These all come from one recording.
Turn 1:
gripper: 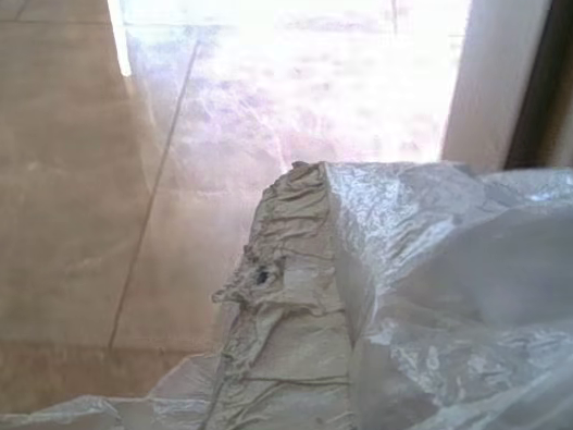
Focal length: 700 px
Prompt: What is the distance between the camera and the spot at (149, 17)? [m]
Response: ~1.53 m.

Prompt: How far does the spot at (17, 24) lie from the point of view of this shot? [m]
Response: ~1.52 m.

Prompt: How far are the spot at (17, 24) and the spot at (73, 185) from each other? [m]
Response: ~0.57 m.

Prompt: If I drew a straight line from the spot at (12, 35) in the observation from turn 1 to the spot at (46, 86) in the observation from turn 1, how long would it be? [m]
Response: ~0.22 m.

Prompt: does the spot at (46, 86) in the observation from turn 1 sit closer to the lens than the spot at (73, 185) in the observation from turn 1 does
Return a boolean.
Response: False

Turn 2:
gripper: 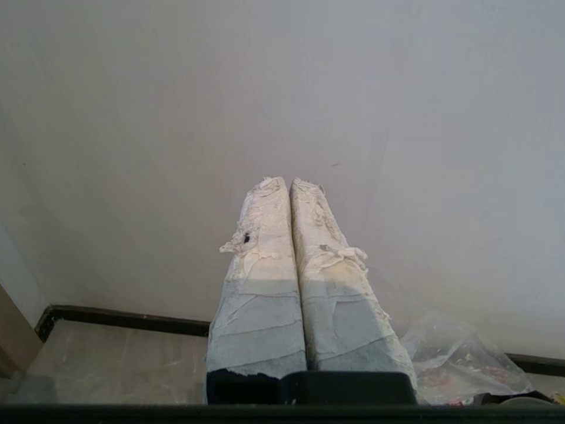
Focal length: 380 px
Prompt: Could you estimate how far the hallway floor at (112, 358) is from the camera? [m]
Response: ~0.79 m.

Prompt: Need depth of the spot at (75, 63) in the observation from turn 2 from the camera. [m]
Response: ~0.46 m.

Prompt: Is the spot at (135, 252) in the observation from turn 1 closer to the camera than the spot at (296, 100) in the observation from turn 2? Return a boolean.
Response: False

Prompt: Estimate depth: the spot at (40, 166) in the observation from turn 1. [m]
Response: ~1.18 m.

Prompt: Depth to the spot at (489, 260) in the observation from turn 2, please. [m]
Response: ~0.65 m.

